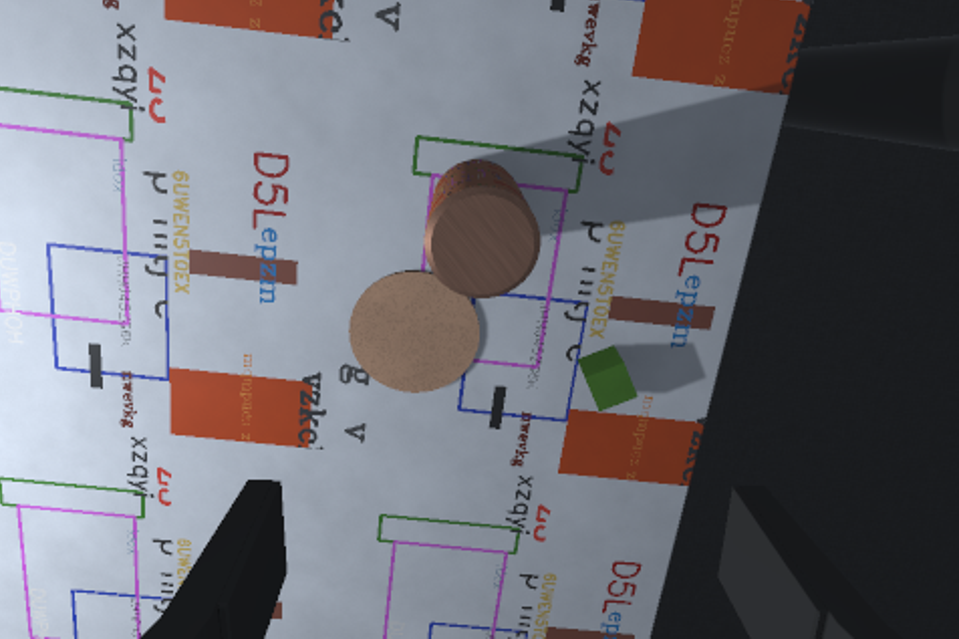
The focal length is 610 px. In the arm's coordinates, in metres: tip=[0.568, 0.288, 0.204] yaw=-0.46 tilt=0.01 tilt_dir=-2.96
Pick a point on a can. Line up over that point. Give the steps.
Can: at (480, 230)
Going straight down, the gripper lands at: (473, 216)
Offset right in the image: about 0.004 m
Offset up in the image: about -0.008 m
Image right, in the arm's axes = (cos(yaw), sin(yaw)) = (cos(-0.46), sin(-0.46)) = (0.896, -0.444)
Image up, in the arm's axes = (-sin(yaw), cos(yaw)) = (0.444, 0.896)
Move = offset right * image right + offset up * image up = 0.004 * (0.896, -0.444) + (-0.008) * (0.444, 0.896) = (0.000, -0.009) m
New position = tip + move = (0.568, 0.288) + (0.000, -0.009) = (0.568, 0.279) m
Distance to move = sqrt(0.000^2 + (-0.009)^2) = 0.009 m
Lined up before moving (within 0.02 m)? 0.009 < 0.02, so yes
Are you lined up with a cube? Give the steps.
Cube: at (607, 377)
Going straight down, the gripper lands at: (473, 216)
Offset right in the image: about 0.108 m
Offset up in the image: about -0.143 m
Image right, in the arm's axes = (cos(yaw), sin(yaw)) = (cos(-0.46), sin(-0.46)) = (0.896, -0.444)
Image up, in the arm's axes = (-sin(yaw), cos(yaw)) = (0.444, 0.896)
Move = offset right * image right + offset up * image up = 0.108 * (0.896, -0.444) + (-0.143) * (0.444, 0.896) = (0.033, -0.176) m
New position = tip + move = (0.568, 0.288) + (0.033, -0.176) = (0.601, 0.112) m
Distance to move = sqrt(0.033^2 + (-0.176)^2) = 0.179 m
Lined up (within 0.02 m)? 0.179 >= 0.02, so no
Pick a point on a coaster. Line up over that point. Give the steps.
Coaster: at (414, 331)
Going straight down, the gripper lands at: (473, 216)
Offset right in the image: about -0.041 m
Offset up in the image: about -0.121 m
Image right, in the arm's axes = (cos(yaw), sin(yaw)) = (cos(-0.46), sin(-0.46)) = (0.896, -0.444)
Image up, in the arm's axes = (-sin(yaw), cos(yaw)) = (0.444, 0.896)
Move = offset right * image right + offset up * image up = -0.041 * (0.896, -0.444) + (-0.121) * (0.444, 0.896) = (-0.090, -0.090) m
New position = tip + move = (0.568, 0.288) + (-0.090, -0.090) = (0.478, 0.198) m
Distance to move = sqrt((-0.090)^2 + (-0.090)^2) = 0.127 m
Lined up before moving (within 0.02 m)? 0.127 >= 0.02, so no
